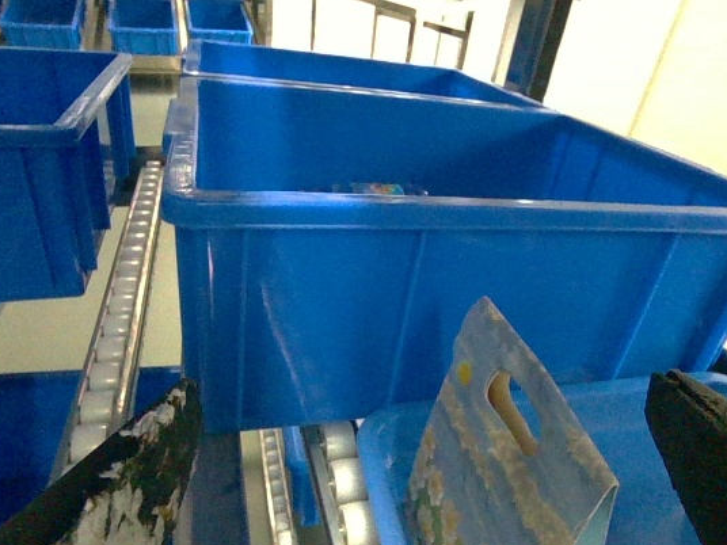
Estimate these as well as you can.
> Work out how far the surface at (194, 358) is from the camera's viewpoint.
13 inches
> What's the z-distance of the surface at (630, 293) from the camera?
15 inches
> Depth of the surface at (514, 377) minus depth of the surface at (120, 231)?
-20 inches
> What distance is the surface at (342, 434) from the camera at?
16 inches
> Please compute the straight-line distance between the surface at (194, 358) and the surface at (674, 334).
14 inches
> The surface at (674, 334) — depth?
17 inches
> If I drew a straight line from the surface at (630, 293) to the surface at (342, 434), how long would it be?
9 inches
